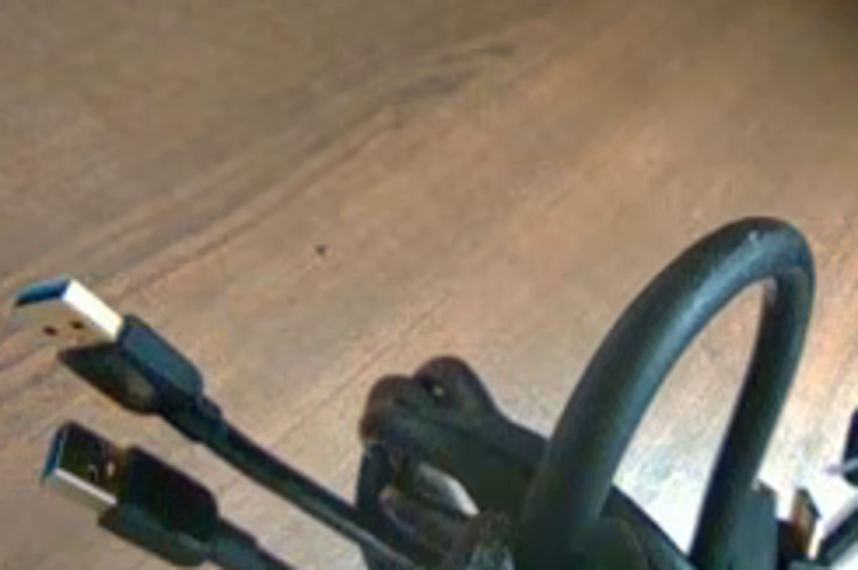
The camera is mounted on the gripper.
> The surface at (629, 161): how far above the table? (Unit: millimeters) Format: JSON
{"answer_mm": 0}
